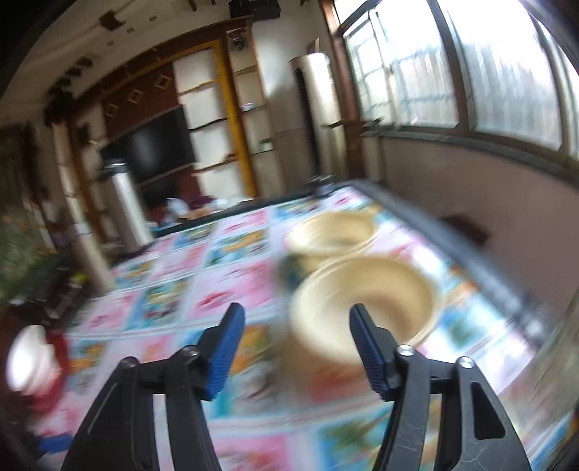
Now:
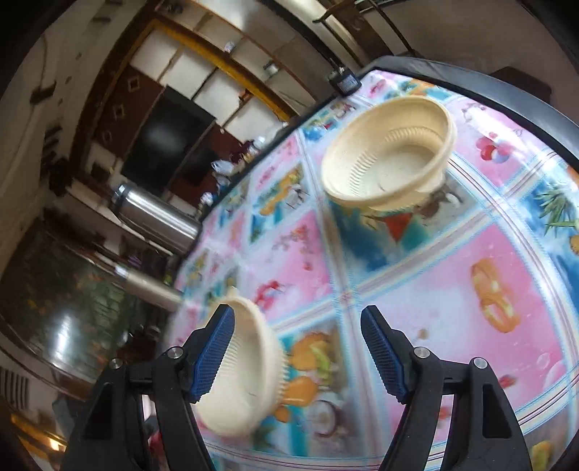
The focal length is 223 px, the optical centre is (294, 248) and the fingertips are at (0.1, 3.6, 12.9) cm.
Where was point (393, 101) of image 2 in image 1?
[348, 213]
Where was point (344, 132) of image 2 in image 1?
[310, 219]
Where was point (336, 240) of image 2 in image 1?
[286, 279]
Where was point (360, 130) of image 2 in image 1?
[322, 221]
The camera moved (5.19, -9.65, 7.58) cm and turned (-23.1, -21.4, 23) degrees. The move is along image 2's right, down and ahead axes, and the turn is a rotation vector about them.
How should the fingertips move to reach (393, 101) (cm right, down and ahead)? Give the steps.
Match in image 1: (348, 213)
Lens distortion: too large to triangulate
Estimated depth: about 19.3 cm
Right of the camera: about 11.3 cm
Down from the camera: about -16.7 cm
Offset = (right, down, depth) - fingertips = (11.3, -16.7, 19.3) - (0.1, 3.6, 12.9) = (11.2, -20.3, 6.4) cm
Between the fingers? no
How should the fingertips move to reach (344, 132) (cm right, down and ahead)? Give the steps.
Match in image 1: (310, 219)
Lens distortion: too large to triangulate
Estimated depth: about 23.9 cm
Right of the camera: about 6.0 cm
Down from the camera: about -14.1 cm
Offset = (right, down, depth) - fingertips = (6.0, -14.1, 23.9) - (0.1, 3.6, 12.9) = (5.9, -17.7, 11.0) cm
Between the fingers? no
